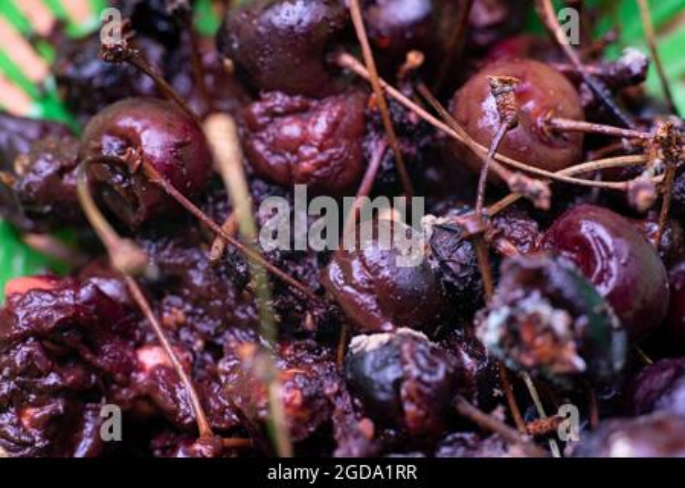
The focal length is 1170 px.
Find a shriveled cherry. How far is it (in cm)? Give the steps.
Location: (614, 264)
Opposite edges: (568, 211), (662, 319)
Size in the image = √((662 - 568)² + (319 - 211)²) = 143 px
Real size ≈ 1.9 cm
Depth = focal length · real size / size in the image = 1170 · 1.9 / 143 = 15.5 cm
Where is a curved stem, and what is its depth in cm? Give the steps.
Location: (461, 136)
Opposite edges: (336, 60), (623, 188)
Size in the image = √((623 - 336)² + (188 - 60)²) = 314 px
Real size ≈ 4.8 cm
Depth = focal length · real size / size in the image = 1170 · 4.8 / 314 = 17.9 cm
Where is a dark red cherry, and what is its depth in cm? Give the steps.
Location: (553, 322)
Opposite edges: (498, 287), (621, 368)
Size in the image = √((621 - 498)² + (368 - 287)²) = 147 px
Real size ≈ 1.8 cm
Depth = focal length · real size / size in the image = 1170 · 1.8 / 147 = 14.3 cm
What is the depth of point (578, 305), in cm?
14.2
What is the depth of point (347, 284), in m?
0.161
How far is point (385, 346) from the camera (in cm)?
15.1
